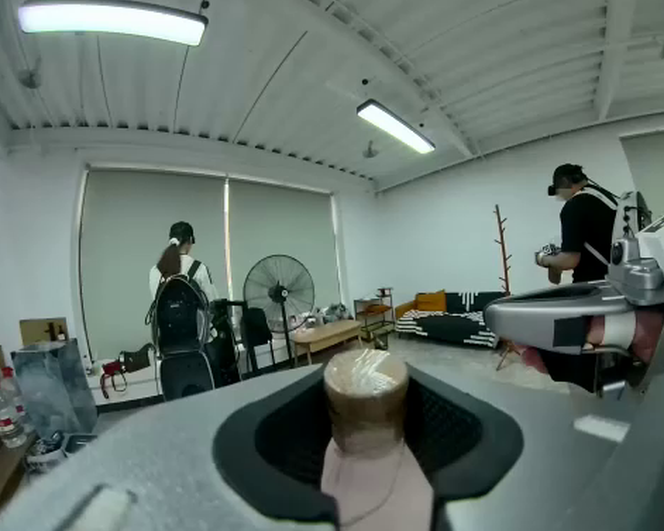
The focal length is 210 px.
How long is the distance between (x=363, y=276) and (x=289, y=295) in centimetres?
176.7

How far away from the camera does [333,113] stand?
6.555 ft

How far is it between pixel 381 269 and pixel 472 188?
2124 millimetres

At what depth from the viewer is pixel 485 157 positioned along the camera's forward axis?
2446mm

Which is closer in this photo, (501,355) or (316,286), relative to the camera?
(501,355)

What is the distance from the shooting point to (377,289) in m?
3.83

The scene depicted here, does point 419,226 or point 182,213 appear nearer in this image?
point 182,213

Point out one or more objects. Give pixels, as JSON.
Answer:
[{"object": "container", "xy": [378, 499]}]

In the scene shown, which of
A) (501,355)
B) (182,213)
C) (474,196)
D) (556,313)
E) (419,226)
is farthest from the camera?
(419,226)

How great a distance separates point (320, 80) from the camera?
5.041 ft

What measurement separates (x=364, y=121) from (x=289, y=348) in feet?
8.71

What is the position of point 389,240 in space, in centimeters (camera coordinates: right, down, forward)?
(108.3, -48.2, 389.6)

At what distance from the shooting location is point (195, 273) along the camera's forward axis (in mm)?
1238

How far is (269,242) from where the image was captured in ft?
9.67

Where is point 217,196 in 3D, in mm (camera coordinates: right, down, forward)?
(-1465, -866, 2533)

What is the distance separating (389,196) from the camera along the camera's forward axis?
12.616ft

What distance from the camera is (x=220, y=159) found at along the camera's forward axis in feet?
7.77

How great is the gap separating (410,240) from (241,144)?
298.3 centimetres
